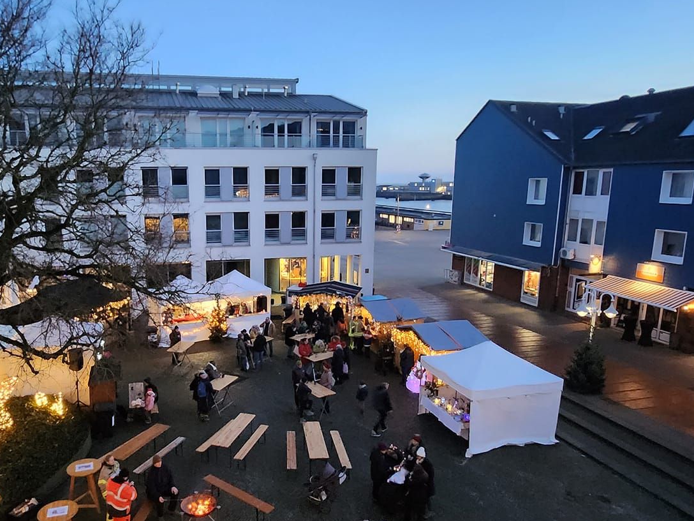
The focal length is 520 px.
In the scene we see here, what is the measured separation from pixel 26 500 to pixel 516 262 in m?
25.4

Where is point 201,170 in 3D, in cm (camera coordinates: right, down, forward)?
(-727, -437, 2491)

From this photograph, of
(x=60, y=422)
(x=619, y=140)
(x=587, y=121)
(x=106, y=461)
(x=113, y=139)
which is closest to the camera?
(x=106, y=461)

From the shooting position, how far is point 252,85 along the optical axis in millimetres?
31144

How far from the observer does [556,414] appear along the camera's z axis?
502 inches

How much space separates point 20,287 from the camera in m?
9.76

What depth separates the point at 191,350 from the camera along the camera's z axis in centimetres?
1944

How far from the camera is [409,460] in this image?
384 inches

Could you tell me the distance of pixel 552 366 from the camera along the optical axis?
1857cm

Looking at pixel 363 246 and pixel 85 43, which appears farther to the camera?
pixel 363 246

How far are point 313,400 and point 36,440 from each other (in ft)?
24.3

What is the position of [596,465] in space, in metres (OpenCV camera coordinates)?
(5.37, 4.58, 12.12)

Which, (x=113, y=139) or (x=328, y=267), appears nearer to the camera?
(x=113, y=139)

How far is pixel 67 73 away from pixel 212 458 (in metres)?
9.95

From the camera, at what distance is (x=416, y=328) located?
53.0 ft

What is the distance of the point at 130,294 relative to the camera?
11.0m

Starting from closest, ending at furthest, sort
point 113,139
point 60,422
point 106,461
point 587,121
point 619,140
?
point 106,461 → point 60,422 → point 113,139 → point 619,140 → point 587,121

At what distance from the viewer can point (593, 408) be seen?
14.9 meters

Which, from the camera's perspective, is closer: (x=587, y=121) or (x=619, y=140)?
(x=619, y=140)

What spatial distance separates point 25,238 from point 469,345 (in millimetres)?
11673

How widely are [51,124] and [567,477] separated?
12719mm

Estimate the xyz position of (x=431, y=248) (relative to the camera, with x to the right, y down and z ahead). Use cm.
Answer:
(764, -105, 5173)

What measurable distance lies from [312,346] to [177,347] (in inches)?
194
